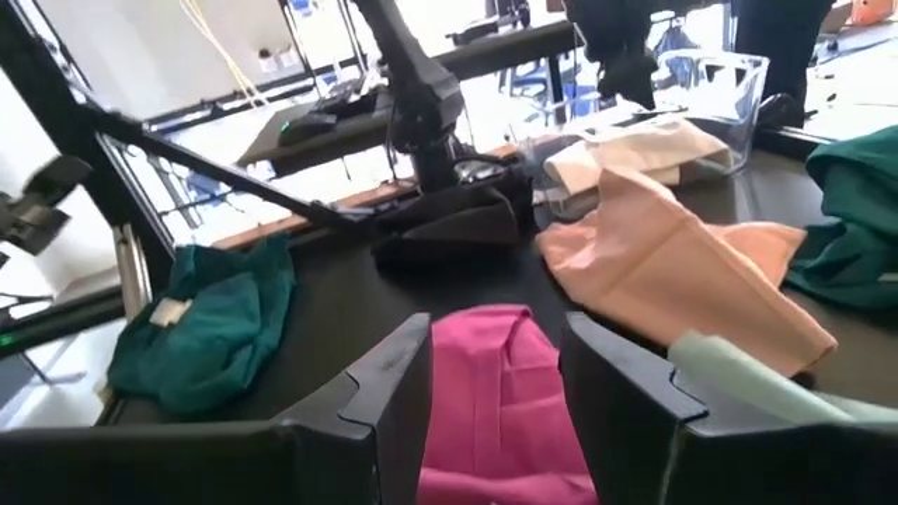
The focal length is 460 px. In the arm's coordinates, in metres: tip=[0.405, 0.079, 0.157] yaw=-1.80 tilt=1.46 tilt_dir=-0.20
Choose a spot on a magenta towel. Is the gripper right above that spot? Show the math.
Magenta towel: at (500, 400)
Going straight down, the gripper lands: below the picture
Gap right in the picture ≈ -0.016 m
Gap up in the picture ≈ 0.083 m
Picture right, in the arm's axes = (cos(yaw), sin(yaw)) = (cos(-1.80), sin(-1.80)) = (-0.227, -0.974)
Picture up, in the arm's axes = (-sin(yaw), cos(yaw)) = (0.974, -0.227)
Move = gap right · picture right + gap up · picture up = -0.016 · (-0.227, -0.974) + 0.083 · (0.974, -0.227) = (0.084, -0.003) m
New position = tip + move = (0.405, 0.079) + (0.084, -0.003) = (0.489, 0.076) m
Distance to move = √(0.084² + (-0.003)²) = 0.084 m
Lined up (within 0.02 m)? 0.084 ≥ 0.02, so no
